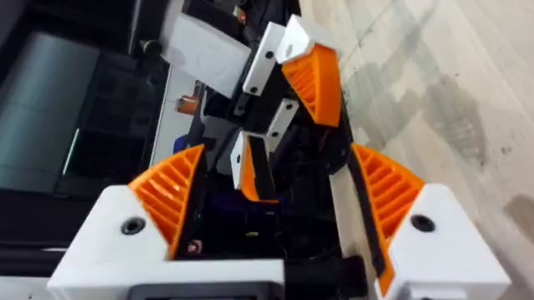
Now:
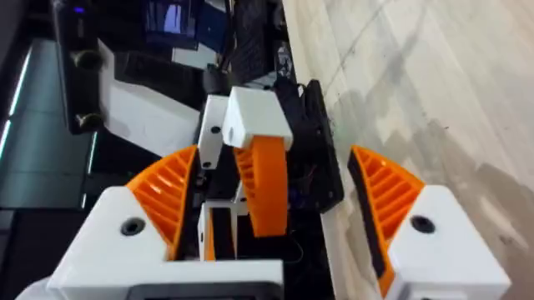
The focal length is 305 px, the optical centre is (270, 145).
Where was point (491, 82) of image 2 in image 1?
[496, 32]
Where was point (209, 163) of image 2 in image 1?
[256, 89]
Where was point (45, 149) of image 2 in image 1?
[23, 143]
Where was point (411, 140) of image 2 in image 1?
[424, 92]
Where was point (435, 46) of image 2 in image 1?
[448, 14]
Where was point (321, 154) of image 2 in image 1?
hidden
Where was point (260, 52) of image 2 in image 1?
hidden
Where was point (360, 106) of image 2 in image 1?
[376, 74]
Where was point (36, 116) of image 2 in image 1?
[18, 108]
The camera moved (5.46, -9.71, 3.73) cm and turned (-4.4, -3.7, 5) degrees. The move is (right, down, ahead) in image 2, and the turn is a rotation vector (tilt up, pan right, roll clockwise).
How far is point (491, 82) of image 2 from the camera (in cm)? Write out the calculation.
In image 1: (496, 32)
Lens distortion: small
Corrected for the turn = (496, 32) rotated by (4.4, 3.7, -5) degrees = (524, -25)
Parallax in y = -25 − 82 = -107 px
Pixels from centre = -25 − 145 = -170 px
Depth = (focal length × move down − pixels from centre × move ahead) ÷ parallax = (305 × (-9.71) − (-170) × 3.73) ÷ (-107) = (-2961.55 − (-634.1)) ÷ (-107) = -2327.45 ÷ (-107) = 21.8 cm
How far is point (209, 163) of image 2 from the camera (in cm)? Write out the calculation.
In image 1: (256, 89)
Lens distortion: small
Corrected for the turn = (256, 89) rotated by (4.4, 3.7, -5) degrees = (270, 65)
Parallax in y = 65 − 163 = -98 px
Pixels from centre = 65 − 145 = -80 px
Depth = (focal length × move down − pixels from centre × move ahead) ÷ parallax = (305 × (-9.71) − (-80) × 3.73) ÷ (-98) = (-2961.55 − (-298.4)) ÷ (-98) = -2663.15 ÷ (-98) = 27.2 cm
